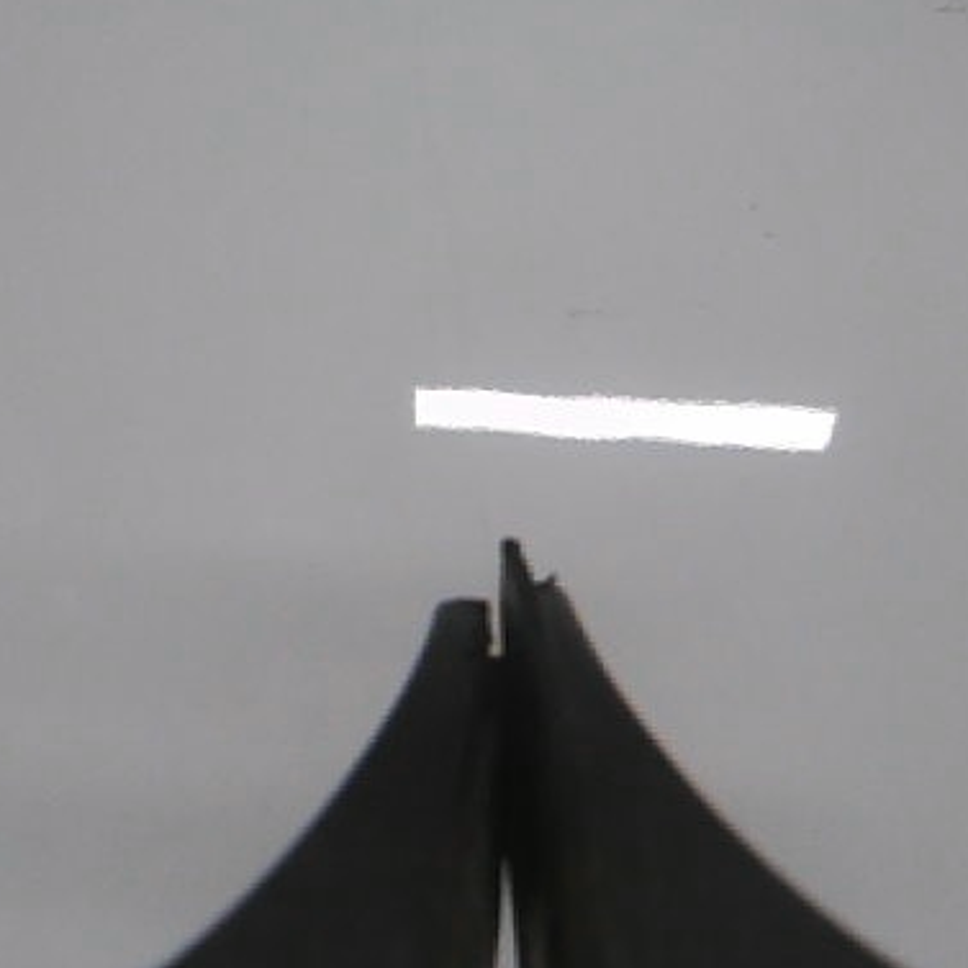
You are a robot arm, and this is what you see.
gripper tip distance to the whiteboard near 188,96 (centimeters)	26
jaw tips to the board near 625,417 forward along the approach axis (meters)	0.21
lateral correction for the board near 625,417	right
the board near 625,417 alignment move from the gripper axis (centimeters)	right: 3, then down: 6
